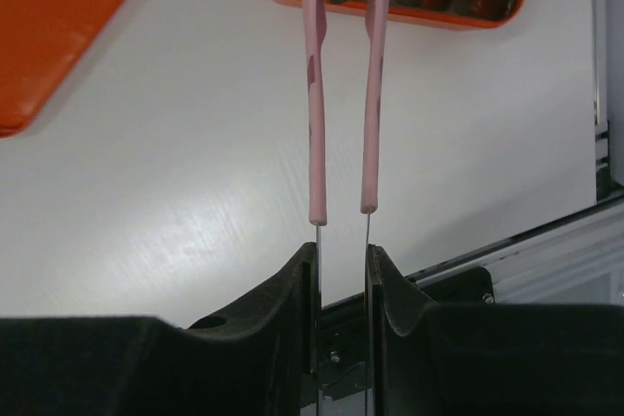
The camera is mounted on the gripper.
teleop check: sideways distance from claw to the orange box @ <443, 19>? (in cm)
Right by 6.2 cm.

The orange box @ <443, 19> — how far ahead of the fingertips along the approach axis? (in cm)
~18.1 cm.

